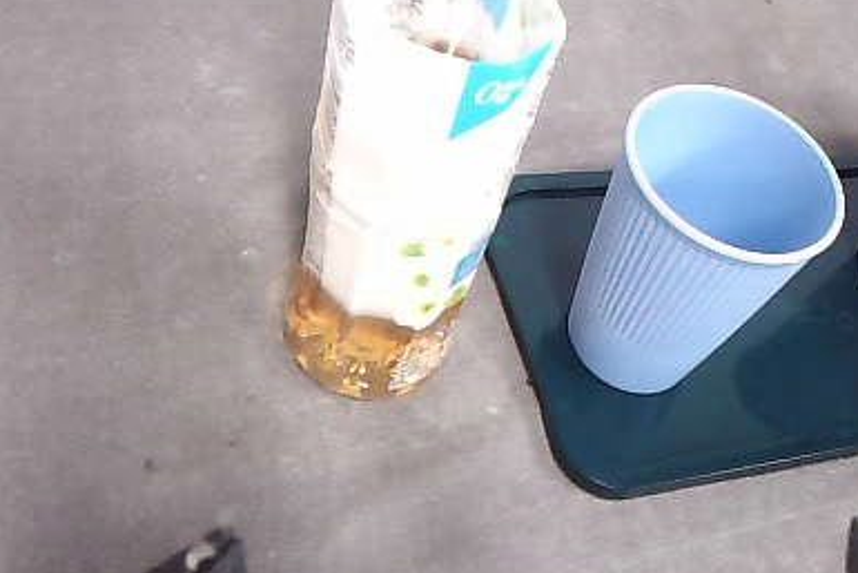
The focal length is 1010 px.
### Suppose you trimmed away the right half of the picture. Would most of the dark tray at (827, 375) remain?
a. yes
b. no
b. no

### If a spotlight crossed the photo starting at the left edge, would it light the dark tray at (827, 375) after or before lighting the centre?
a. before
b. after
b. after

